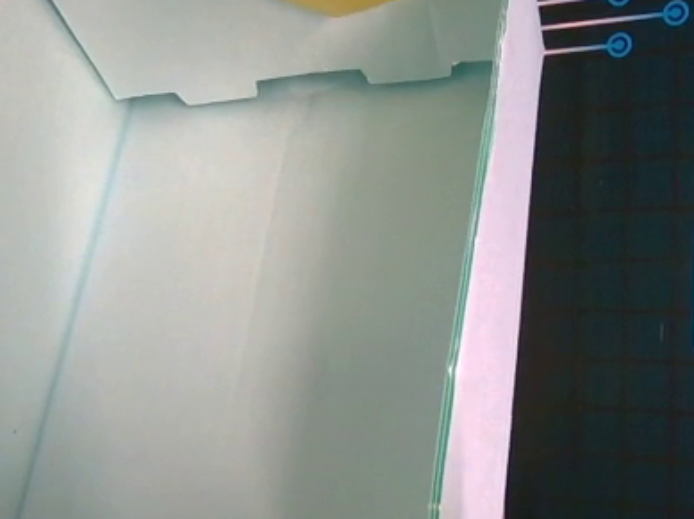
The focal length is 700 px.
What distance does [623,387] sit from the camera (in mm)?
504

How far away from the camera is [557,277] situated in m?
0.525

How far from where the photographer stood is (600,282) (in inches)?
20.15

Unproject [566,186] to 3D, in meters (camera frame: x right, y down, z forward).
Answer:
(0.167, -0.056, 0.523)

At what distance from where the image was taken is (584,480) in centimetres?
51.5

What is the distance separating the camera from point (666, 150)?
1.619 ft

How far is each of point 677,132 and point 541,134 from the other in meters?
0.098

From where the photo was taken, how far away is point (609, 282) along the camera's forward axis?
0.509 metres

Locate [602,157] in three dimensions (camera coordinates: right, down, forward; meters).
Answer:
(0.190, -0.076, 0.513)

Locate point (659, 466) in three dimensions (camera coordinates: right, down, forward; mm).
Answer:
(234, 155, 493)

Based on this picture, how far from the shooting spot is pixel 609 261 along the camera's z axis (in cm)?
51.0

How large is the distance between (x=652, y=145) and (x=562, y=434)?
0.748 ft

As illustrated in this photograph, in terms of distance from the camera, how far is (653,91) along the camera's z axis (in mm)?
498

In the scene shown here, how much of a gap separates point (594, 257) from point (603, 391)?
0.102m

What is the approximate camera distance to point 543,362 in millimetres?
529
